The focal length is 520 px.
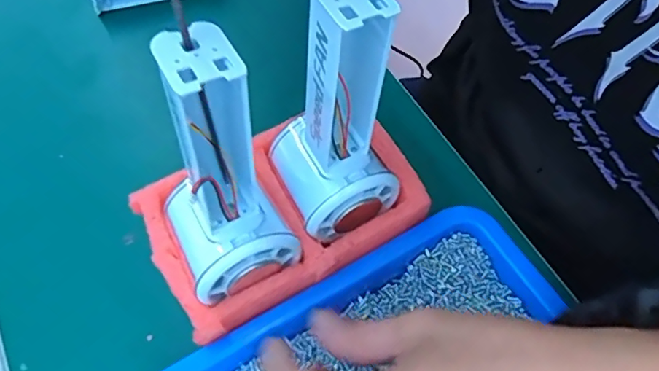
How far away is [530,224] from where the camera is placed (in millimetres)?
378

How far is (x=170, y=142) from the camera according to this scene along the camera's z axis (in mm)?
368

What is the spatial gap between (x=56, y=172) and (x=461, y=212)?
0.263 metres

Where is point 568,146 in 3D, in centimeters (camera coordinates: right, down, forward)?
(15.0, -2.4, 33.0)

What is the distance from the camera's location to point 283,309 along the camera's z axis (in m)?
0.276

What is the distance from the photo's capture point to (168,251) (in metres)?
0.273

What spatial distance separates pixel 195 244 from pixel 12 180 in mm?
154

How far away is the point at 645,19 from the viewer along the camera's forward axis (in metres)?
0.251

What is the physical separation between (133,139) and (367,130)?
0.191m

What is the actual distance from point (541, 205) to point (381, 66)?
20.5cm

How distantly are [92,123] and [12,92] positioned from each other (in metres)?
0.072

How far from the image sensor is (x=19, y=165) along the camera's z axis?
13.53 inches

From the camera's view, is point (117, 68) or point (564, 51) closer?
point (564, 51)

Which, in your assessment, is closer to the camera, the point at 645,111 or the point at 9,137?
the point at 645,111

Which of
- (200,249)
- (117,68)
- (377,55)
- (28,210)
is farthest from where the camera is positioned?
(117,68)

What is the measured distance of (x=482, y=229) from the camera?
11.56 inches

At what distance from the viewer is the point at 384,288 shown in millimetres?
298

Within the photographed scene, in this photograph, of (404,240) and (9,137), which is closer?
(404,240)

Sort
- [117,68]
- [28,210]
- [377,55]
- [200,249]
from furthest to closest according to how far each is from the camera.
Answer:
[117,68] → [28,210] → [200,249] → [377,55]

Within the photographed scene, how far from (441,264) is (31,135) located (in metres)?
0.286

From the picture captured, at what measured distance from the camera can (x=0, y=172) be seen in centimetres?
34.0

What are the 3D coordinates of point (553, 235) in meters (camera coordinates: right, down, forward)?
(0.156, 0.035, 0.365)

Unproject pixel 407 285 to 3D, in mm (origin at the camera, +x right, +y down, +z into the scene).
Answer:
(44, 56, 296)
